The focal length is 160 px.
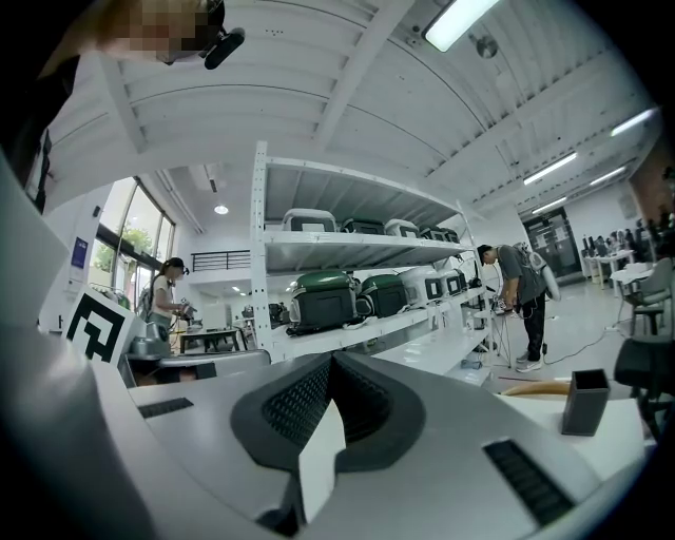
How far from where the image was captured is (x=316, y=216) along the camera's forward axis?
79.7cm

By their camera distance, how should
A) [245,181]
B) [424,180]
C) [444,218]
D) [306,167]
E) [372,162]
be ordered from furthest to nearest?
[245,181]
[424,180]
[372,162]
[444,218]
[306,167]

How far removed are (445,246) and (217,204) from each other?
585.7cm

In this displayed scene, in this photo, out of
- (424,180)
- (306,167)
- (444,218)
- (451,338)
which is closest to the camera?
(306,167)

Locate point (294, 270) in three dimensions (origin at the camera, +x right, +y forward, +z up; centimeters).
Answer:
(-29.2, 111.3, 2.0)

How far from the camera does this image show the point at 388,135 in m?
1.417

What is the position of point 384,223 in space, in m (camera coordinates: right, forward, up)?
(0.471, 1.465, 0.488)

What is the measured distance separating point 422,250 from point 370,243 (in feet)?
1.867

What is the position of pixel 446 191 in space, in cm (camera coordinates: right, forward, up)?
(206.0, 241.7, 152.6)

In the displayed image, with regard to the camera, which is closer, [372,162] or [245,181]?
[372,162]

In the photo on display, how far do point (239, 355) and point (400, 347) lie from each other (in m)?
1.483

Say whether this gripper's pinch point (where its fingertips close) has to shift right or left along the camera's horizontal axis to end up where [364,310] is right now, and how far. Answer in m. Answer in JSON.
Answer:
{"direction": "right", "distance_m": 0.164}

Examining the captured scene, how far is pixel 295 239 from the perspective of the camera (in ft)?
1.885

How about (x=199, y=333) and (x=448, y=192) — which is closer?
(x=199, y=333)

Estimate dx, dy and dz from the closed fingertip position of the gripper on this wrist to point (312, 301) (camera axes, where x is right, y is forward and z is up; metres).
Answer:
(-0.091, 0.560, -0.065)

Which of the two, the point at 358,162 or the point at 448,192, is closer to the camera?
the point at 358,162

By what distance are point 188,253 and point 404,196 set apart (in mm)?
6665

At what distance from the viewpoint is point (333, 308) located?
69.6 centimetres

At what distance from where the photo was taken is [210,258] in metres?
4.847

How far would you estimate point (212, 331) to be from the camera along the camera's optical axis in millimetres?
1262

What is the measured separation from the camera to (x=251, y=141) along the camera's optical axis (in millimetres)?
1144

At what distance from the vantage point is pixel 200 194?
357.1 cm

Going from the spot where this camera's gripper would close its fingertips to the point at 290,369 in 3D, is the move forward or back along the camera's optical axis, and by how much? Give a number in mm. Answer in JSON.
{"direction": "back", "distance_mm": 28}

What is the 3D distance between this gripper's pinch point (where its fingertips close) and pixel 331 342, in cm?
47.6

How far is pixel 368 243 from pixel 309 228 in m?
0.298

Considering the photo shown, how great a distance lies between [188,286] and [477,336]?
713.7cm

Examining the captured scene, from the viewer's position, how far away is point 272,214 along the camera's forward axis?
1071mm
